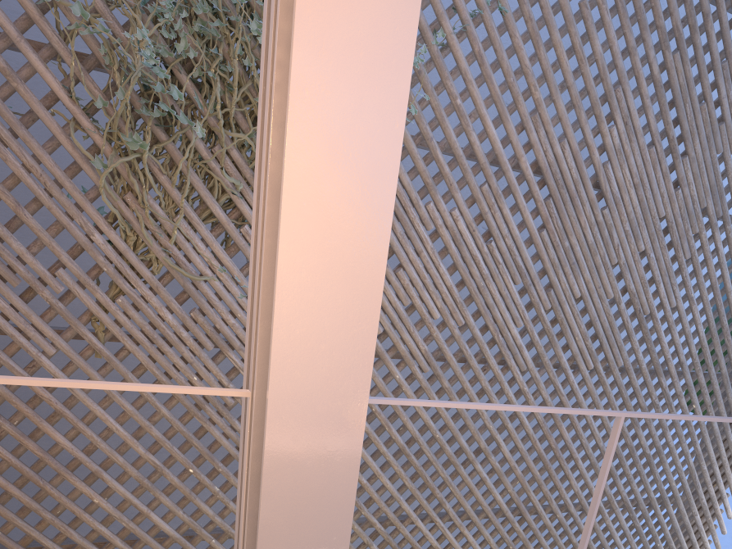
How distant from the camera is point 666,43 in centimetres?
329

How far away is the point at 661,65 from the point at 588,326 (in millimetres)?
1058

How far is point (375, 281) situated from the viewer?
982 mm

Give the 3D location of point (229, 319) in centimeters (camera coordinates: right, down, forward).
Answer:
(-48, 15, 253)

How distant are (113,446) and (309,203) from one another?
325cm

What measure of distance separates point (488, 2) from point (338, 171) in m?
2.13

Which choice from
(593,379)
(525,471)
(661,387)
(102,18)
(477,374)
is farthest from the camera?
(593,379)

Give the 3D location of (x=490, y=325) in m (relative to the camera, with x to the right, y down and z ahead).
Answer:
(0.54, 0.21, 3.06)

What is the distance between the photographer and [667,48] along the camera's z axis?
329 centimetres

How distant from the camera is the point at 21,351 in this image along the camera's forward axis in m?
3.57

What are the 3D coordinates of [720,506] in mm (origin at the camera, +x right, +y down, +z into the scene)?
(3956, 2398, 7084)

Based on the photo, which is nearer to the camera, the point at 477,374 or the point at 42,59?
the point at 42,59

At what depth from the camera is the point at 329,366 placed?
3.18ft

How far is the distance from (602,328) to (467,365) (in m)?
0.74

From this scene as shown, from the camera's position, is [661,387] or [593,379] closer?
[661,387]

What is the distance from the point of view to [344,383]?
3.21ft

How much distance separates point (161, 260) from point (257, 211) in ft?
4.78

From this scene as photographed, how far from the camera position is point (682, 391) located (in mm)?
3709

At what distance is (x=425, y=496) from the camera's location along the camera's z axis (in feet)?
14.7

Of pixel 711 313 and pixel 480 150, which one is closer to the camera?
pixel 480 150

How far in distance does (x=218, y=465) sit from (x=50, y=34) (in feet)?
4.41

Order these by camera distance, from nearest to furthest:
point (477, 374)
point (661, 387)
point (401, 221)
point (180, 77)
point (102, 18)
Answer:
point (102, 18) < point (180, 77) < point (401, 221) < point (477, 374) < point (661, 387)

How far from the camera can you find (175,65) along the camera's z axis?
2.41 meters
